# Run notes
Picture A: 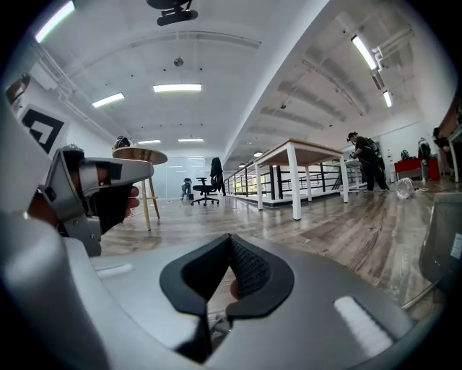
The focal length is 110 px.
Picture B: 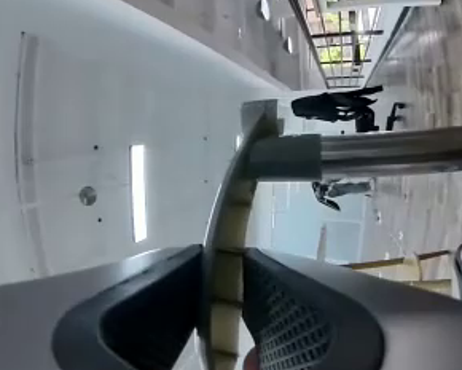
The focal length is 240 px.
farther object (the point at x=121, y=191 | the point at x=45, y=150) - The point at x=121, y=191
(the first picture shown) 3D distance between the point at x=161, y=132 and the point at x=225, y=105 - 35 feet
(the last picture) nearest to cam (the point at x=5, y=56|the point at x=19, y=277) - The point at x=5, y=56
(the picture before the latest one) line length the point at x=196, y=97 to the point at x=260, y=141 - 39 feet
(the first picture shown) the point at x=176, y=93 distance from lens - 27 feet
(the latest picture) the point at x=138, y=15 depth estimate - 16 feet
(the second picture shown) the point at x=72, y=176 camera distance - 27 feet
